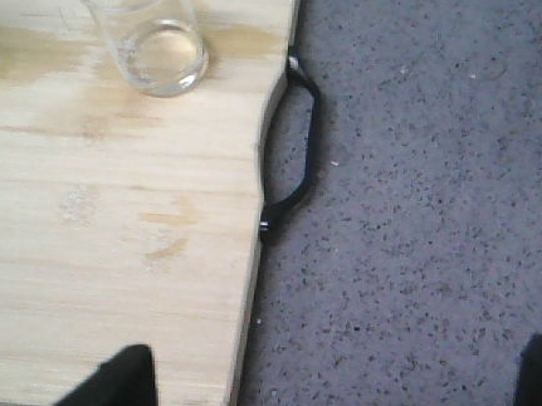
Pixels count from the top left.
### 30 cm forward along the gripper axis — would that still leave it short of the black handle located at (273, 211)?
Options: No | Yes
No

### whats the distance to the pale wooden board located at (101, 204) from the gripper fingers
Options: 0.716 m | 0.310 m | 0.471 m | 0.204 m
0.204 m

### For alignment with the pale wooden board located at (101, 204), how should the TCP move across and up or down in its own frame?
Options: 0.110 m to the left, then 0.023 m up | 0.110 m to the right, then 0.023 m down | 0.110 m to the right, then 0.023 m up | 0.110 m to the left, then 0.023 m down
0.110 m to the left, then 0.023 m down

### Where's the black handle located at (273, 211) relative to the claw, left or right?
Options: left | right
left

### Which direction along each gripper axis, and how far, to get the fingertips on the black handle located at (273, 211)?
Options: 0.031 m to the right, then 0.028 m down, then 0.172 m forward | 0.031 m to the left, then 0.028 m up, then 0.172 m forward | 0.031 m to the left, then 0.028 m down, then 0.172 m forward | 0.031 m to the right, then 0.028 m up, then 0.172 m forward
0.031 m to the left, then 0.028 m down, then 0.172 m forward

